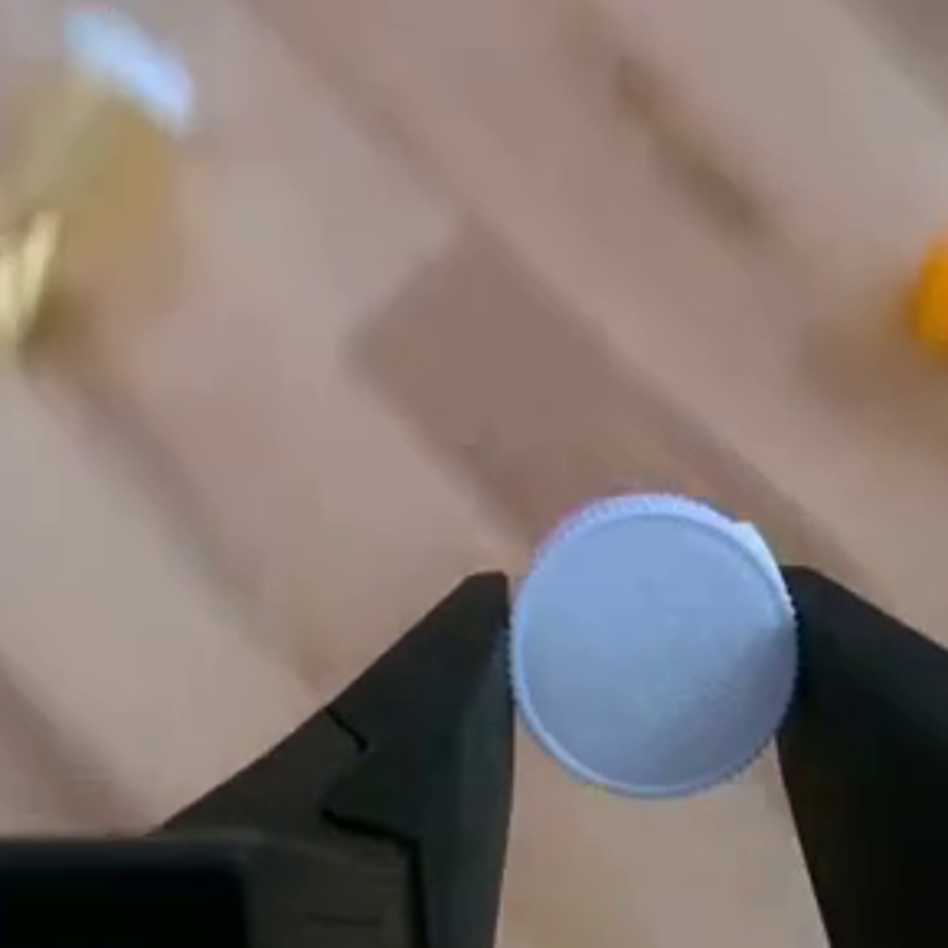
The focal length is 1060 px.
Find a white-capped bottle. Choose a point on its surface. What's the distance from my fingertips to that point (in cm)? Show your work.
Where the fingertips would meet: at (651, 612), depth ≈ 10.9 cm
White-capped bottle: at (652, 648), depth ≈ 9.3 cm
Forward = object depth - fingertip depth = 9.3 - 10.9 = -1.6 cm
Right of the fingertips ≈ -0.1 cm
Down from the fingertips ≈ 0.0 cm
Straight-line distance = √(forward² + right² + down²) = √((-1.6)² + (-0.1)² + 0.0²) = 1.6 cm
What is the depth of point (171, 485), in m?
0.211
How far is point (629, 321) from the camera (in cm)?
22.1
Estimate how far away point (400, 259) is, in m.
0.219
